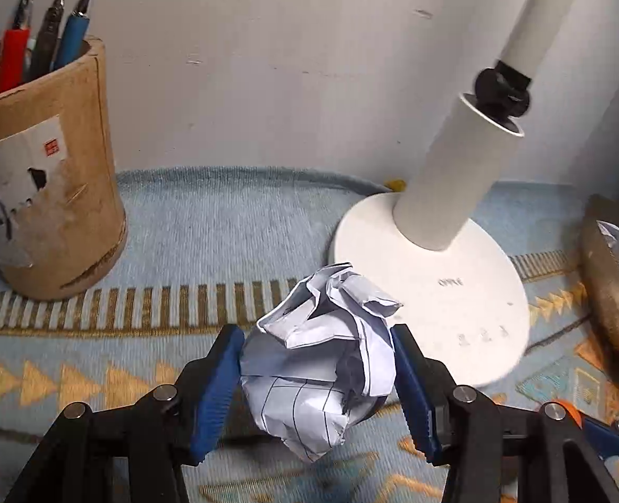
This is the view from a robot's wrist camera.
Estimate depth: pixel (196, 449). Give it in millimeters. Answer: About 62 mm
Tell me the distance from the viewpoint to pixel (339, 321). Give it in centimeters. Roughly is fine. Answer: About 10 cm
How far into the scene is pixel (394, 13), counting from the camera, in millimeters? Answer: About 172 mm
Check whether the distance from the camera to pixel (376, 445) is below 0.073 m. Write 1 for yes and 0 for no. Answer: 0
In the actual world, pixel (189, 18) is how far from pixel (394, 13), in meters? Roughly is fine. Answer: About 0.14 m
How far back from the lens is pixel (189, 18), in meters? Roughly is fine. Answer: About 0.15 m
